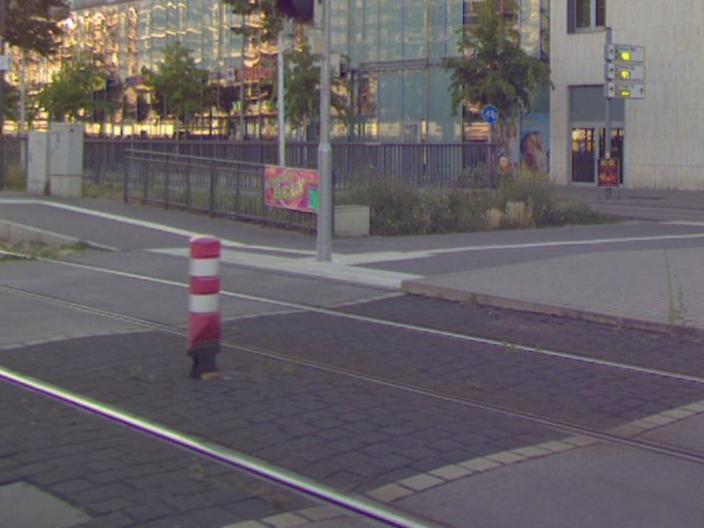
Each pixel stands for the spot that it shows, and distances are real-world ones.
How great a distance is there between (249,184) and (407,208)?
2.60 metres

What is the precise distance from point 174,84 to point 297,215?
3610 centimetres

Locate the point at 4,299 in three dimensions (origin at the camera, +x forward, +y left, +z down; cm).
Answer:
(975, 298, 27)

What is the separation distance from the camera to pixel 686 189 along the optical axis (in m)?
33.4

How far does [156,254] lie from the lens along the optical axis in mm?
12904

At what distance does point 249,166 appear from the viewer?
17.7 m

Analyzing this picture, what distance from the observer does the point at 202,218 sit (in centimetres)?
1725

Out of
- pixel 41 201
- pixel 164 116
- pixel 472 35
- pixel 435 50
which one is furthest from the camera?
pixel 164 116

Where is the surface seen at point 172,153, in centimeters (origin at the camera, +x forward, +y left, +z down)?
(2345, 381, -228)

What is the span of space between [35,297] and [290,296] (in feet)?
7.19

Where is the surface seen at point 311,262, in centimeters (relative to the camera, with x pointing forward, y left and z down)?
(1192, 42, -3)

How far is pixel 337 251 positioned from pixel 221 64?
43.9m

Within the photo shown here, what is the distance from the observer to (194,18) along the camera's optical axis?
56888 millimetres

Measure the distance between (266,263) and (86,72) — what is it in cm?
5069

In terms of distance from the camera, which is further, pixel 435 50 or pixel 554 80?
pixel 435 50

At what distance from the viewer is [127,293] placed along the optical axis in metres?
10.0

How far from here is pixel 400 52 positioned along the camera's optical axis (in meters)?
45.3

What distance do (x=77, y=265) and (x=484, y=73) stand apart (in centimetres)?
2653

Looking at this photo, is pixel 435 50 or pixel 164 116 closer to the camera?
pixel 435 50

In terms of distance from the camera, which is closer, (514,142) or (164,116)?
(514,142)

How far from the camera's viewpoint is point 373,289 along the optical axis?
10.1m

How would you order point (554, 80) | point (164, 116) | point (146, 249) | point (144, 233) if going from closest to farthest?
point (146, 249) → point (144, 233) → point (554, 80) → point (164, 116)

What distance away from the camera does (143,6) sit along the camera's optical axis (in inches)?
2381
